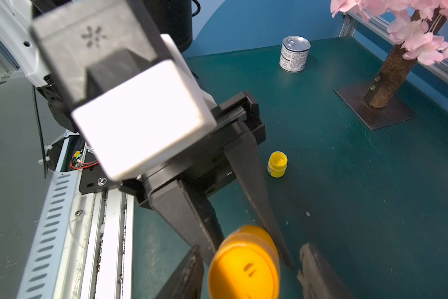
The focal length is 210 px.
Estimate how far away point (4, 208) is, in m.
0.313
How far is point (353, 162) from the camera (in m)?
0.406
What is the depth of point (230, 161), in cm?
13.8
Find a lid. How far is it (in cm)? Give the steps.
Position in the image: (242, 277)
Edges: (208, 275), (280, 276)
Apparent size = √((280 - 208)² + (276 - 275)²) = 72 px
Real size ≈ 3.1 cm
Distance = focal length · real size / apparent size = 210 · 3.1 / 72 = 9.0 cm
